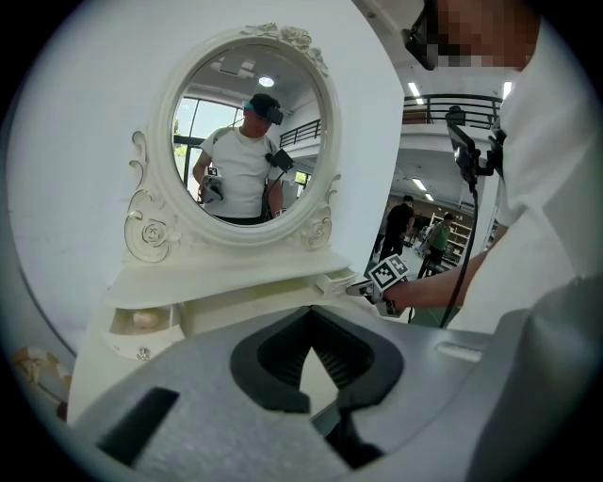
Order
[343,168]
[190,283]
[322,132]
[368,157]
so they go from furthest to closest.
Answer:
1. [368,157]
2. [343,168]
3. [322,132]
4. [190,283]

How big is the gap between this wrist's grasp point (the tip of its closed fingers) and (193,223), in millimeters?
357

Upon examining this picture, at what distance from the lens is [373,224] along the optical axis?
935 mm

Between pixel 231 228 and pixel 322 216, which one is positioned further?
pixel 322 216

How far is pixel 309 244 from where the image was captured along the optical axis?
1.875 feet

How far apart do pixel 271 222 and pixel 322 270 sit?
23.5 centimetres

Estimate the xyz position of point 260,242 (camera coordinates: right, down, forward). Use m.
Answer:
(-0.133, 0.007, 0.430)

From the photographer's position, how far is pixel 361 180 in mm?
667

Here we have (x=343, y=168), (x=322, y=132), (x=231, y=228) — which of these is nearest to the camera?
(x=231, y=228)

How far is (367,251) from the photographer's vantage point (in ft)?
3.392

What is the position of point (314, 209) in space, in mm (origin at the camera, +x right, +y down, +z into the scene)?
(39, -111, 505)

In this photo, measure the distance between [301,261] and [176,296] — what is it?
0.385 metres

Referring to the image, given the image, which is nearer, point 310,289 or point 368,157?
point 310,289

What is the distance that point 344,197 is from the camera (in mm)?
627

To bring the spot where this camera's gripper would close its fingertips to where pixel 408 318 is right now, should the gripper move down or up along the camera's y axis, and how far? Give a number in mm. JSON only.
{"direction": "down", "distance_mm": 236}

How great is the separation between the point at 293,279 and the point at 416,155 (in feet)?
13.027

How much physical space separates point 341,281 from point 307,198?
0.312 m

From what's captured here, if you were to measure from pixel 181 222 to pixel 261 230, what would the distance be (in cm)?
22.1

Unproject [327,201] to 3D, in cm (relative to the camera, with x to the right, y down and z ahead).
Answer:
(9.5, -15.1, 54.3)

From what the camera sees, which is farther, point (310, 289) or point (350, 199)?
point (350, 199)

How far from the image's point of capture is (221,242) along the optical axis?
1.192 ft

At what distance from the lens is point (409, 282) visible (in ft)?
1.006

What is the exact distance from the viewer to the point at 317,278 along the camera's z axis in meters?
0.519

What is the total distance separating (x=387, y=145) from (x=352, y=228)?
610 mm

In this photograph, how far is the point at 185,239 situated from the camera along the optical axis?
0.309 metres

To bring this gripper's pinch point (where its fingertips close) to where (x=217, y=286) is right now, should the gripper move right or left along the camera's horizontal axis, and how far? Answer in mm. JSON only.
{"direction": "left", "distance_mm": 211}

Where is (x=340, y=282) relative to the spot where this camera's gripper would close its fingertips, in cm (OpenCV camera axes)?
(12.2, 9.6, 36.7)
